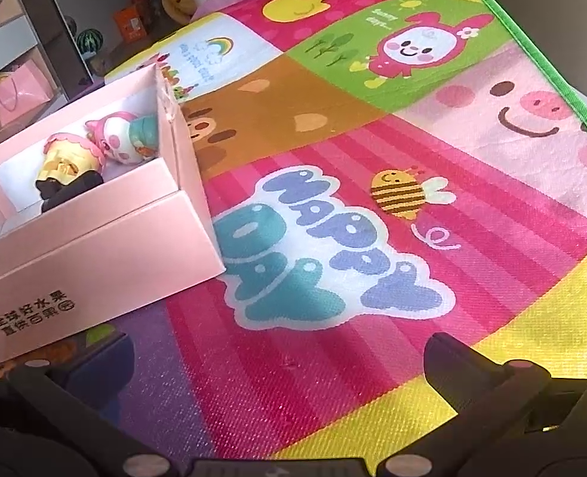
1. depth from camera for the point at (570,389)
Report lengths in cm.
7.7 cm
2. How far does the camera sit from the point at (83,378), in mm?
89 mm
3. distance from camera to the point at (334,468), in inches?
2.2 in
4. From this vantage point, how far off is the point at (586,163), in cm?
21.4 cm
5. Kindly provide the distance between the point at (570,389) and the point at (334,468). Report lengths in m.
0.056 m
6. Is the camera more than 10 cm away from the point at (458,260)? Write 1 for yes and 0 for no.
1
